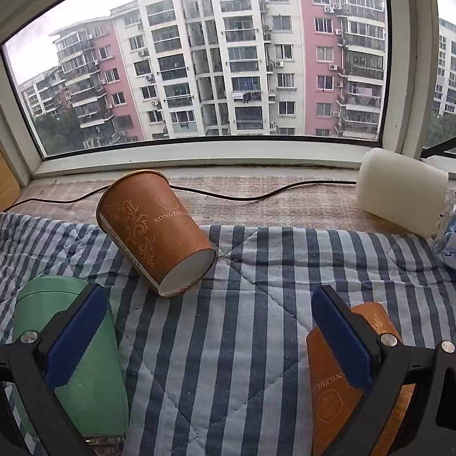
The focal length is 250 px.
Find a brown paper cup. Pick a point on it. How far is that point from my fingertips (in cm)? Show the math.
Where the fingertips would meet: at (210, 281), depth ≈ 12.9 cm
Brown paper cup: at (154, 232), depth ≈ 16.7 cm
Forward = object depth - fingertip depth = 16.7 - 12.9 = 3.8 cm
Right of the fingertips ≈ -3.8 cm
Down from the fingertips ≈ -2.4 cm
Straight-line distance = √(forward² + right² + down²) = √(3.8² + (-3.8)² + (-2.4)²) = 5.9 cm
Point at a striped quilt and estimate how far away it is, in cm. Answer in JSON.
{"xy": [247, 337], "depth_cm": 15.3}
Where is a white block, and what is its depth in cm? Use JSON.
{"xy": [402, 193], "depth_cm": 18.0}
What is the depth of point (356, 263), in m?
0.173
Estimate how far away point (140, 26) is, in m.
0.265
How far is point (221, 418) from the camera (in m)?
0.113
